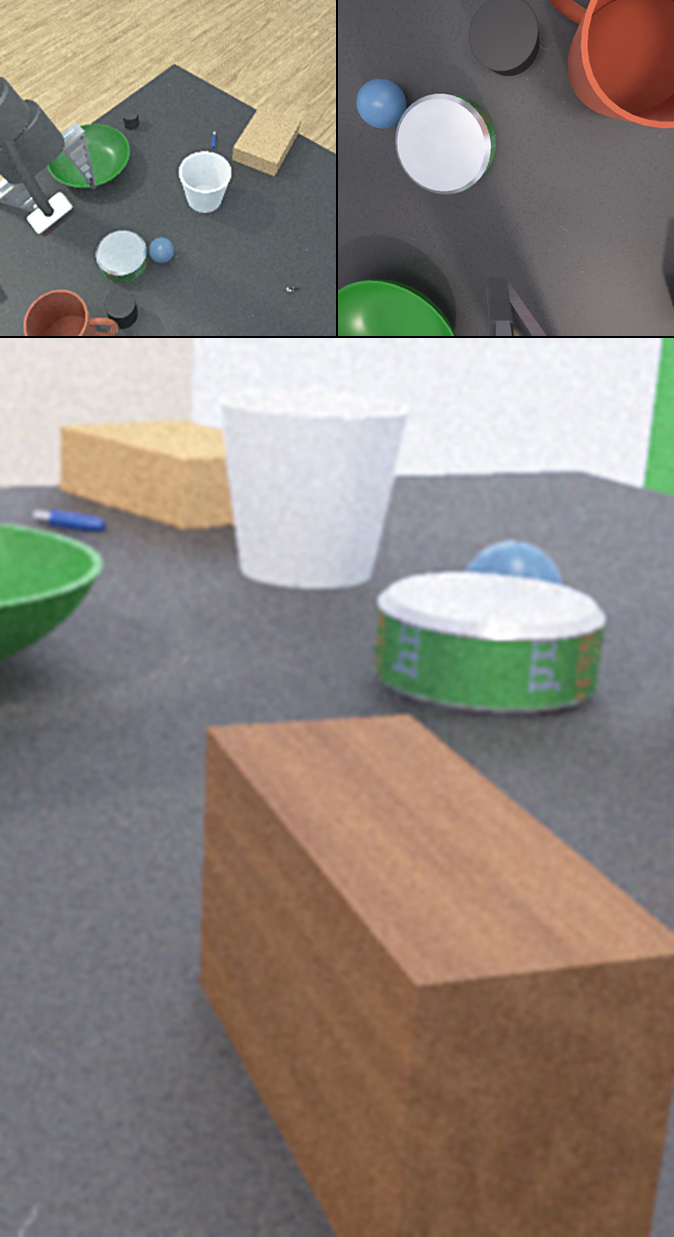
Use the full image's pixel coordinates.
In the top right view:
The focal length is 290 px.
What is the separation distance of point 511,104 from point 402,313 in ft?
0.87

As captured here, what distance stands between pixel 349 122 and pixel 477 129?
14.6 cm

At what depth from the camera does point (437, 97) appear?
8.96 inches

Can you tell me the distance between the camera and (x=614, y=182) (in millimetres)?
260

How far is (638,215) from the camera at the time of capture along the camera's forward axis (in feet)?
0.86

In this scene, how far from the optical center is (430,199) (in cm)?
28.5

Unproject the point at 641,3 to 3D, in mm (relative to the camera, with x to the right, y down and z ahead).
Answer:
(95, -117, 226)

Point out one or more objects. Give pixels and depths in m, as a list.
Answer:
- mug [652, 48]: 0.231 m
- can [445, 142]: 0.233 m
- cylinder [505, 35]: 0.201 m
- ball [381, 103]: 0.227 m
- bowl [390, 334]: 0.327 m

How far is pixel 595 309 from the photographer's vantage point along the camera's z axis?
0.946ft

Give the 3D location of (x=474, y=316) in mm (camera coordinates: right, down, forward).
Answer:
(-35, 163, 309)

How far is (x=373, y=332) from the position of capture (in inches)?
12.95

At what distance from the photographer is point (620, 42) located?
233 mm

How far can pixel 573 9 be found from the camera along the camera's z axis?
0.21 meters

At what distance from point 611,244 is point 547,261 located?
59 millimetres
